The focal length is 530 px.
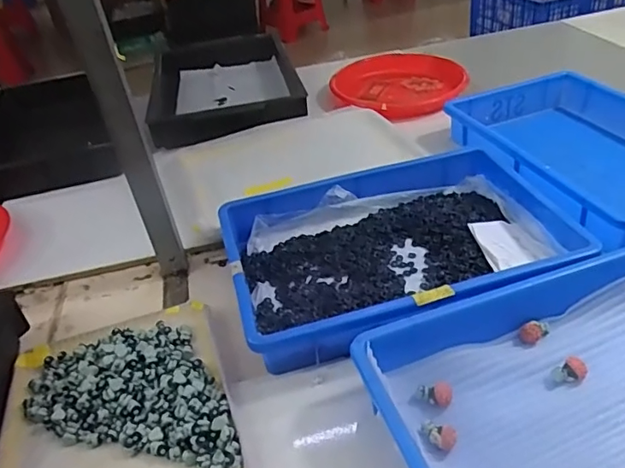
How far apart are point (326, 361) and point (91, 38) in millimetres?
370

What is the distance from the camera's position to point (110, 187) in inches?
33.97

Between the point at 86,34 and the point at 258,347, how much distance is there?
0.32m

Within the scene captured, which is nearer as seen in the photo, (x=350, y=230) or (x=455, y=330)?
(x=455, y=330)

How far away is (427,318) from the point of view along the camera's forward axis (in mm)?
477

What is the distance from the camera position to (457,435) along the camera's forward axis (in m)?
0.44

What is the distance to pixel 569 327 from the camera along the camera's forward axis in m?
0.51

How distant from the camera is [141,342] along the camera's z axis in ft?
1.79

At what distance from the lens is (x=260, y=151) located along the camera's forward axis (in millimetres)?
906

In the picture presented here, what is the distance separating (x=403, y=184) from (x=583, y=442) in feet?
1.22

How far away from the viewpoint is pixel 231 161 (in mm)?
885

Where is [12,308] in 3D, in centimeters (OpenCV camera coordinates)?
(-31.4, 7.8, 55.7)

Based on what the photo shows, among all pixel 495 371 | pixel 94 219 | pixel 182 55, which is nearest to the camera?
pixel 495 371

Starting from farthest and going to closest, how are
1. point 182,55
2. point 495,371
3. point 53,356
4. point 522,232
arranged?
point 182,55 > point 522,232 > point 53,356 > point 495,371

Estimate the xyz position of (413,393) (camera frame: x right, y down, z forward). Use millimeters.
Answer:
(90, 142, 475)

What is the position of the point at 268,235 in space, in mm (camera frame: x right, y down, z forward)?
(-56, 2, 677)

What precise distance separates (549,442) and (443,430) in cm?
8.8

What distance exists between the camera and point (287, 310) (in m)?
0.58

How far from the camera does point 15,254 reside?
722 mm

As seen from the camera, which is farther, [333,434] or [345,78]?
[345,78]

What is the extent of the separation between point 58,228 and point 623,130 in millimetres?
857

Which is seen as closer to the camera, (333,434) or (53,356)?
(333,434)

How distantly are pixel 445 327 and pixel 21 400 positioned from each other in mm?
410
